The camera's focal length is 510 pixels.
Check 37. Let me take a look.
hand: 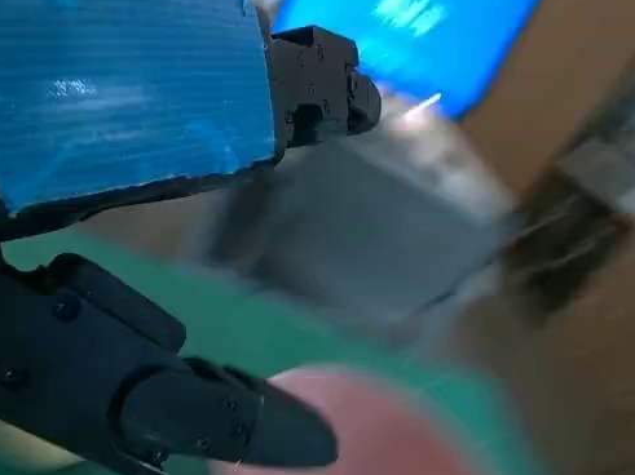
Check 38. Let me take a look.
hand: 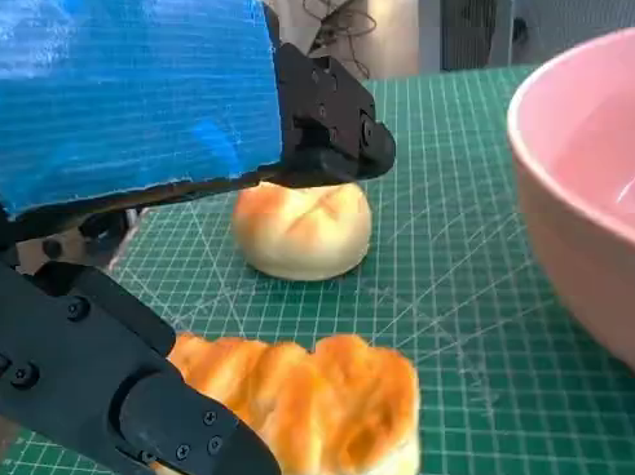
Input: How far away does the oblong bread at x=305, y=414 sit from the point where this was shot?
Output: Approximately 0.5ft.
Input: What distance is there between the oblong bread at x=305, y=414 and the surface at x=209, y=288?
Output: Approximately 0.4ft.
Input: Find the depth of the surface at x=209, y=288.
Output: Approximately 0.9ft.
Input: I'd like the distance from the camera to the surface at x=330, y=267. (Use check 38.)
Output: Approximately 0.9ft.
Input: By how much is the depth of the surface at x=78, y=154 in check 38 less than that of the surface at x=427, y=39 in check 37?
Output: 3.9ft.
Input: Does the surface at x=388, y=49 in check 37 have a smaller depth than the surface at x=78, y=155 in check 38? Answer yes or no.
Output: No.
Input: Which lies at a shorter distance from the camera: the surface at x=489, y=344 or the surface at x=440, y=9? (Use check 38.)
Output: The surface at x=489, y=344.
